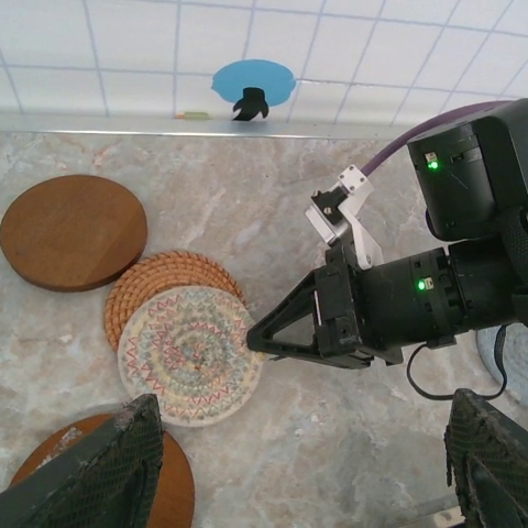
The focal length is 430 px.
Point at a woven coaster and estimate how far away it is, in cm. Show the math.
Pixel: (184, 352)
Opposite edges: (168, 291), (209, 423)
Size in the image = sqrt((209 - 168)^2 + (423 - 291)^2) = 138 px
True size: about 10.6 cm
Distance = focal length * true size / size in the image = 430 * 10.6 / 138 = 33.0 cm
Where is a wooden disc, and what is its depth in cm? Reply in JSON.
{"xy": [74, 231], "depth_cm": 34.6}
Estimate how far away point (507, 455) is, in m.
0.068
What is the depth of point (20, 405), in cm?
28.5
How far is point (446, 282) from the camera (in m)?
0.254
